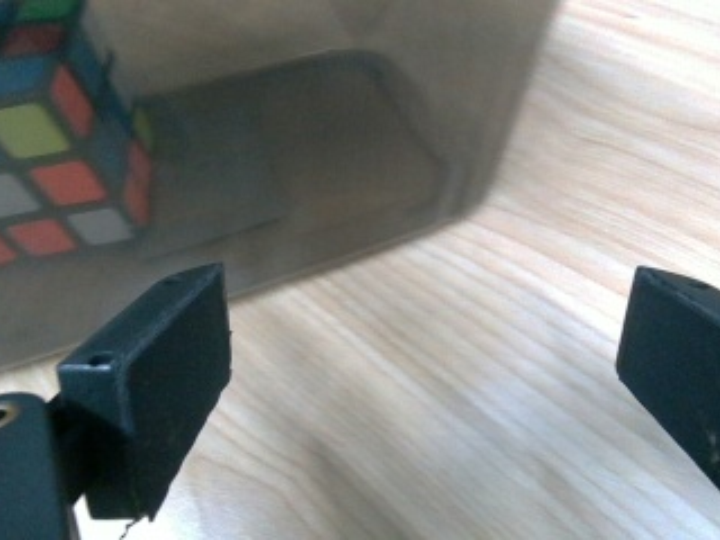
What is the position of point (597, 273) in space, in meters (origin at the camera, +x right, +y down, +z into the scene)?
(0.075, 0.001, 0.152)

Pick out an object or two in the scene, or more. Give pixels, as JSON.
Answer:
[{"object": "puzzle cube", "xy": [19, 136]}]

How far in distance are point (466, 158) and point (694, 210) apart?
3.19 inches

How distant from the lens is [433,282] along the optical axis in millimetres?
153

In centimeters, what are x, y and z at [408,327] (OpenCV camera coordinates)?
(1.4, 1.7, 14.4)

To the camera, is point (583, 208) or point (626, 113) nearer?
point (583, 208)

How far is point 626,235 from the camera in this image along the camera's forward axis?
16.1cm

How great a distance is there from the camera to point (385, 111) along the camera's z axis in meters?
0.206

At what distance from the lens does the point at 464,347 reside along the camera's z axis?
139 mm

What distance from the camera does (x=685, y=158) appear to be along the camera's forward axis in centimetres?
18.1

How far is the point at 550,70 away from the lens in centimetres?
22.0

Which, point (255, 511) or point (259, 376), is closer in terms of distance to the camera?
point (255, 511)

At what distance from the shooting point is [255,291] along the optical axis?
15.5 cm

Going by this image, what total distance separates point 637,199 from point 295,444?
0.142 m

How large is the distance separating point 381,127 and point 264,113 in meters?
0.050

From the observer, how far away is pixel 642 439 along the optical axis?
0.121 metres

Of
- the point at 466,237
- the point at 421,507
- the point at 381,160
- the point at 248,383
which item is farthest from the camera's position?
the point at 381,160

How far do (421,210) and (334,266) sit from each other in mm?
38
